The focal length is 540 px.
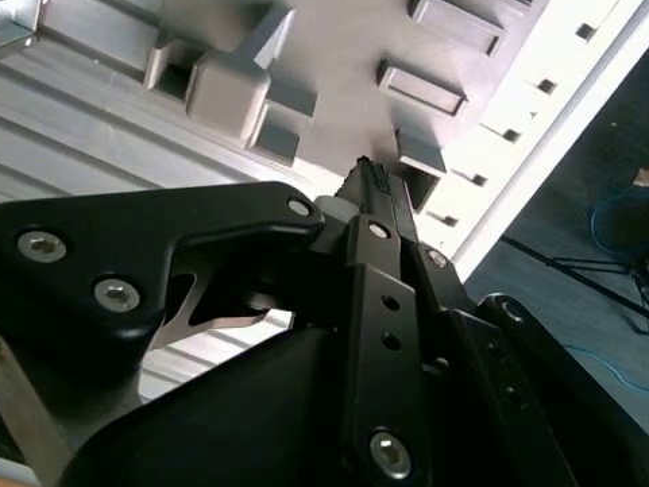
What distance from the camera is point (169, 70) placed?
33.3 cm

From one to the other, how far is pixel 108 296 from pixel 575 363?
92 mm

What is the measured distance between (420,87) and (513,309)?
0.24 metres

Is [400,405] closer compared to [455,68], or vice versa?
[400,405]

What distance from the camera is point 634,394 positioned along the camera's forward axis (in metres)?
1.69

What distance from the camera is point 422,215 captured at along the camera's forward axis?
411 millimetres

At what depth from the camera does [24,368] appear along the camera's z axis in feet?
0.24

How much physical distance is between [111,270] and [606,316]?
166.3 centimetres

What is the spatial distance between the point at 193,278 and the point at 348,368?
0.122ft

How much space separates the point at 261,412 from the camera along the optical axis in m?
0.07

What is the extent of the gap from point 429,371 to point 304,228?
38 mm

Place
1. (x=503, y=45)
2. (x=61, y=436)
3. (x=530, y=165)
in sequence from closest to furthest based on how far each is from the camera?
(x=61, y=436), (x=503, y=45), (x=530, y=165)

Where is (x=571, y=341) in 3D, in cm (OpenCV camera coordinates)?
(73.1, 29.1, 156.8)

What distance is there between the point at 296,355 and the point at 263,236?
0.03 meters

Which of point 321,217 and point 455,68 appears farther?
point 455,68

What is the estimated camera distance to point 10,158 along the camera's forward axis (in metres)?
0.40

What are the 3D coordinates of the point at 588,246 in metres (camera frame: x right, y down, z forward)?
(0.690, 0.007, 1.374)

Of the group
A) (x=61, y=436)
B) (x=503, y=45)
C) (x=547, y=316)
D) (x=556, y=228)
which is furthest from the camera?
(x=547, y=316)

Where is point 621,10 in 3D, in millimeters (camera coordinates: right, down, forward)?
(183, -144, 319)

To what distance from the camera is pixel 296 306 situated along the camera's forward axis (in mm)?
116

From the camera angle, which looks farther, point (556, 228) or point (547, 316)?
point (547, 316)

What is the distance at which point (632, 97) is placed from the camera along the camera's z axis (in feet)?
3.77

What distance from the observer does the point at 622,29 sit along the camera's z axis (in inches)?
12.93
